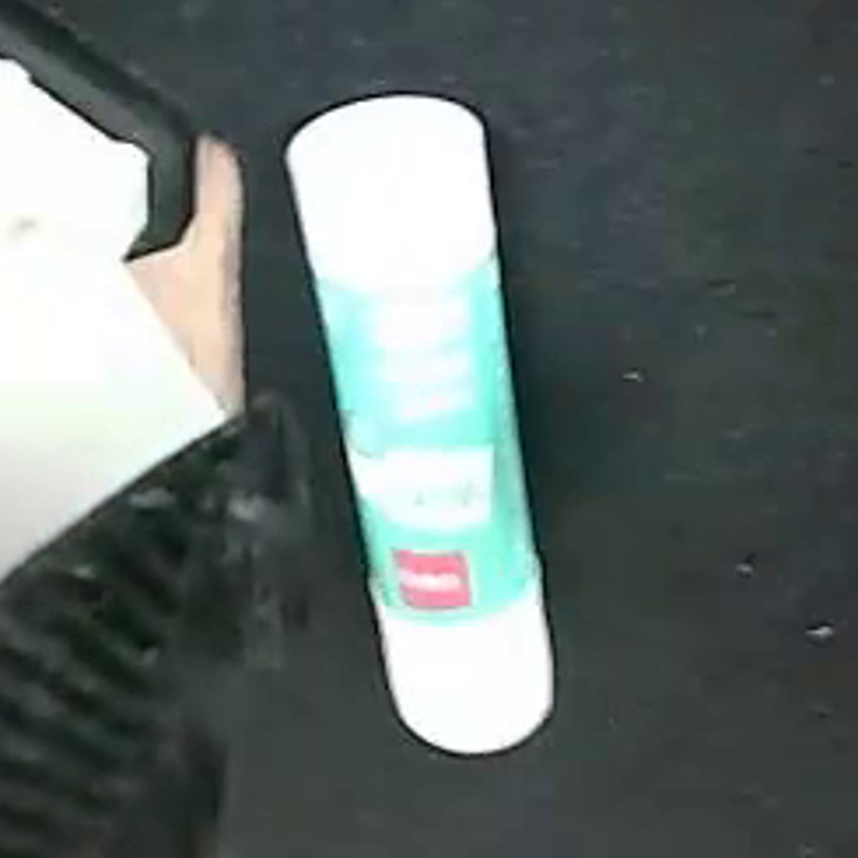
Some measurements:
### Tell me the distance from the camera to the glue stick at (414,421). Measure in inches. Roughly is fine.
It's about 7 in away.

